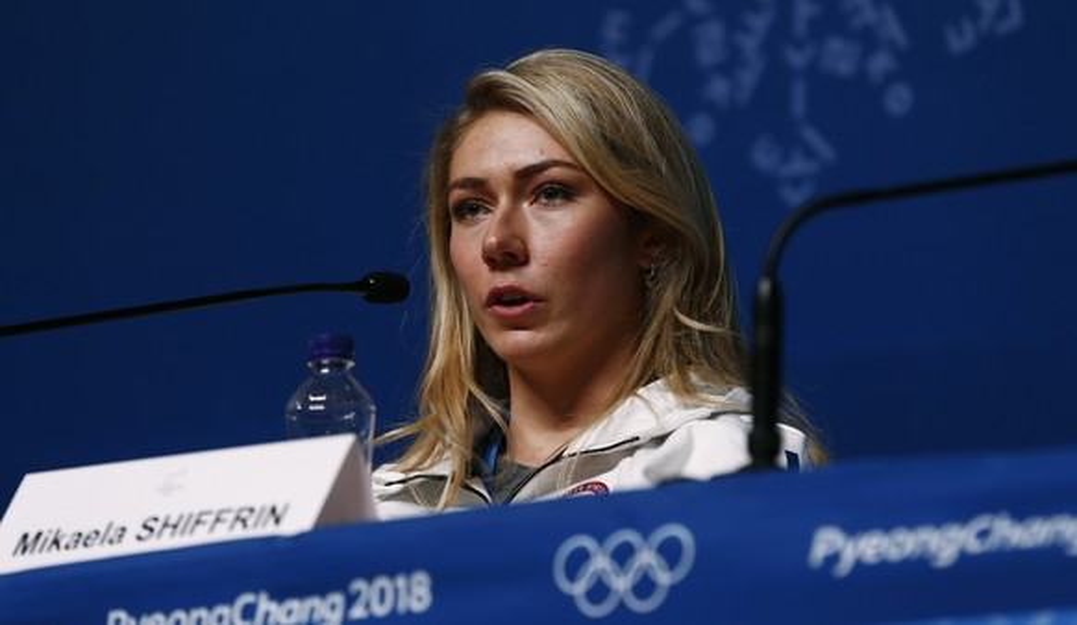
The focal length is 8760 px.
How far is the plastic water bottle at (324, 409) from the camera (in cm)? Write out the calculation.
Edge pixels: (316, 335), (372, 467)
Actual size ≈ 9.3 cm
Size in pixels = √((372 - 316)² + (467 - 335)²) = 143 px
Distance = focal length × actual size / size in pixels = 8760 × 9.3 / 143 = 569.7 cm
